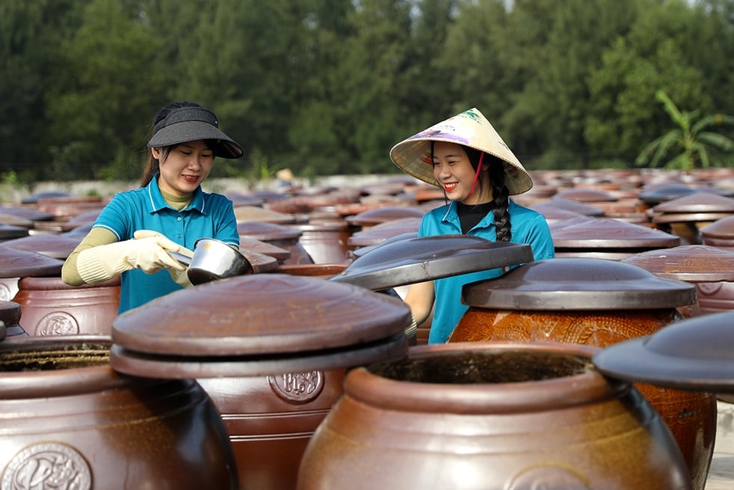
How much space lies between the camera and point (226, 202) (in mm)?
3795

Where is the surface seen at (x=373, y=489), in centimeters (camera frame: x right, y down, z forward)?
(1, 49, 203)

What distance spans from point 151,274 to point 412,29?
1620 inches

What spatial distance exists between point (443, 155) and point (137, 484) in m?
1.78

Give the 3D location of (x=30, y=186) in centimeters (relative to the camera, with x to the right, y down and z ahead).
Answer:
(-812, -141, 2445)

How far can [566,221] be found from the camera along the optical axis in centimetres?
581

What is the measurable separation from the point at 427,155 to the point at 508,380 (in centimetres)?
159

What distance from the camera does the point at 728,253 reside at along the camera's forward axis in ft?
13.9

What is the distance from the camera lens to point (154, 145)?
3.49 metres

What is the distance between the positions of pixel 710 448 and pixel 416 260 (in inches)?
43.7

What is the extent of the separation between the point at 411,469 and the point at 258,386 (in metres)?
1.04

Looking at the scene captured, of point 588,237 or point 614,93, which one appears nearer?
point 588,237

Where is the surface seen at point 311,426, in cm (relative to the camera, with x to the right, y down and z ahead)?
(-16, 53, 297)

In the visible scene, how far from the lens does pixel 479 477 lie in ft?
6.42

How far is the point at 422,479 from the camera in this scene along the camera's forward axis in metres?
1.98

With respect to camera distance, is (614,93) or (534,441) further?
(614,93)

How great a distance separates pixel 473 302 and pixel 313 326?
980 mm

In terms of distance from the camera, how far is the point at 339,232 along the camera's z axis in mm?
7283

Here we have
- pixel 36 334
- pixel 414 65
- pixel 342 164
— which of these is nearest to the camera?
pixel 36 334

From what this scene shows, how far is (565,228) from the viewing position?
5.07 metres

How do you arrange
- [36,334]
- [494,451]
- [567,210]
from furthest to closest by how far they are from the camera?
[567,210]
[36,334]
[494,451]

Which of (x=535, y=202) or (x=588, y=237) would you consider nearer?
(x=588, y=237)

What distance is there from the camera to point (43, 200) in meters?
12.4
